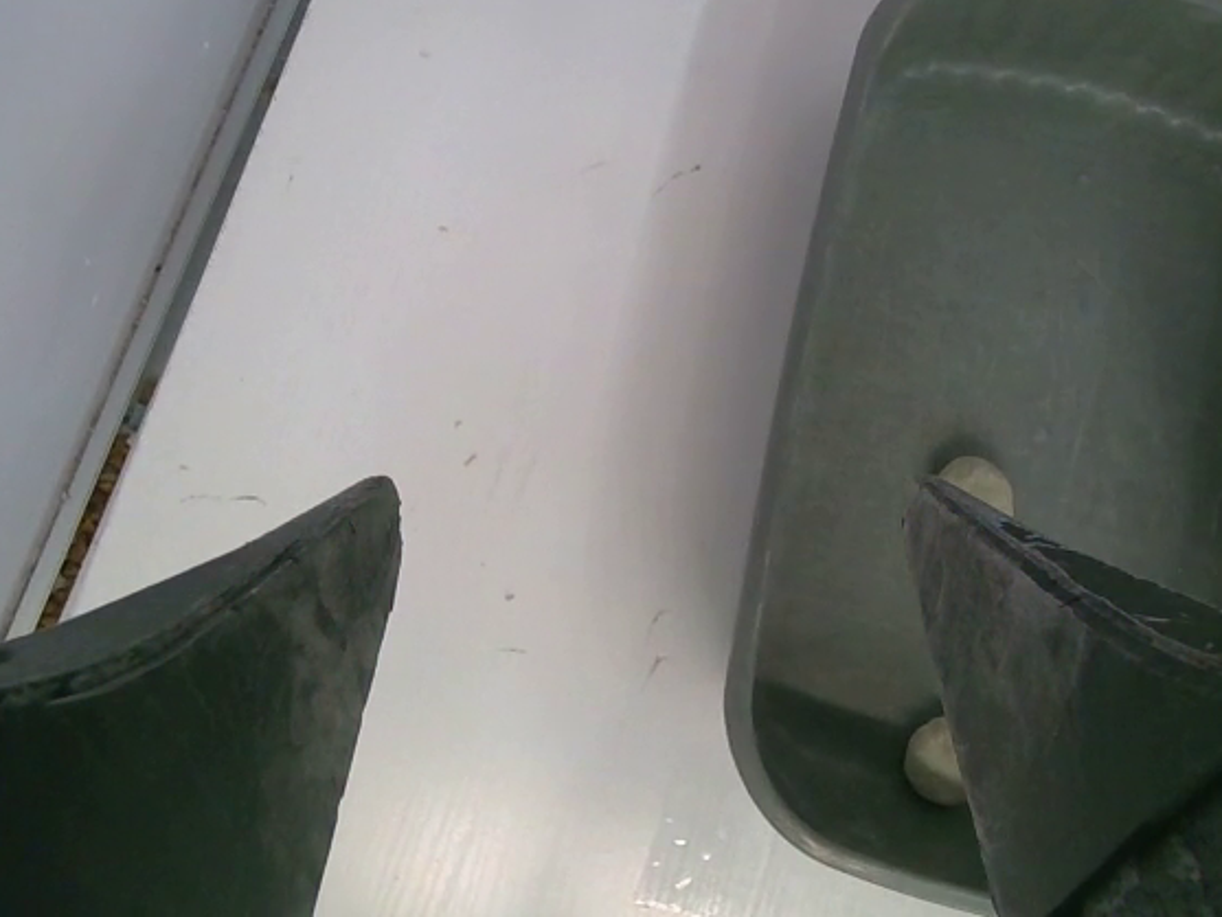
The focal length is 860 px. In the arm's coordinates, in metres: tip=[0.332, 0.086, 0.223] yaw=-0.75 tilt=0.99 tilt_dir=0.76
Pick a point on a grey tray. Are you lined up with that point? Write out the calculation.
Grey tray: at (1078, 279)
Where the gripper would land if lowered vertically: (611, 493)
Gap right in the image ≈ 0.209 m
Gap up in the image ≈ 0.094 m
Image right, in the arm's axes = (cos(yaw), sin(yaw)) = (cos(-0.75), sin(-0.75)) = (0.732, -0.682)
Image up, in the arm's axes = (-sin(yaw), cos(yaw)) = (0.682, 0.732)
Move = gap right * image right + gap up * image up = 0.209 * (0.732, -0.682) + 0.094 * (0.682, 0.732) = (0.217, -0.074) m
Goal = tip + move = (0.332, 0.086) + (0.217, -0.074) = (0.549, 0.012) m
Length of the move = sqrt(0.217^2 + (-0.074)^2) = 0.229 m
Lined up (within 0.02 m)? 0.229 >= 0.02, so no
